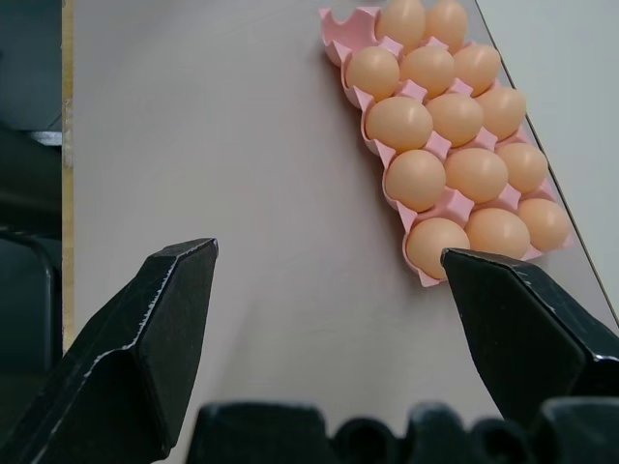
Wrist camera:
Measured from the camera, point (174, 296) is 7.0 centimetres away.
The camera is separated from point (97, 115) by 24.6 centimetres.
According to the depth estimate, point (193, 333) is 8.3 centimetres from the camera.
